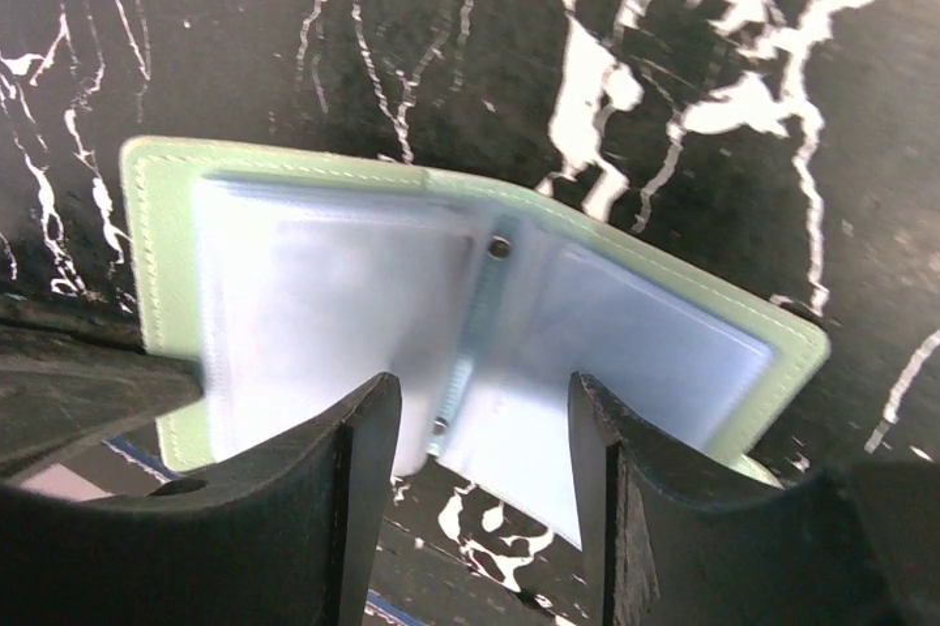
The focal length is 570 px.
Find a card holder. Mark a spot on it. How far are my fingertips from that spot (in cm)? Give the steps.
Where the fingertips would meet: at (480, 385), depth: about 14.9 cm
Card holder: at (337, 268), depth: about 12.8 cm
Ahead = object depth - fingertip depth = 12.8 - 14.9 = -2.1 cm
Right of the fingertips: about -3.1 cm
Down from the fingertips: about -2.9 cm
Distance = sqrt(ahead^2 + right^2 + down^2) = sqrt((-2.1)^2 + (-3.1)^2 + (-2.9)^2) = 4.7 cm
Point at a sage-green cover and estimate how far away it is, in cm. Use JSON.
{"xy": [165, 163], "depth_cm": 10.7}
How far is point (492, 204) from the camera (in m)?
0.136
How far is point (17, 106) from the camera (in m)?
0.198
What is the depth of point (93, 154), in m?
0.194
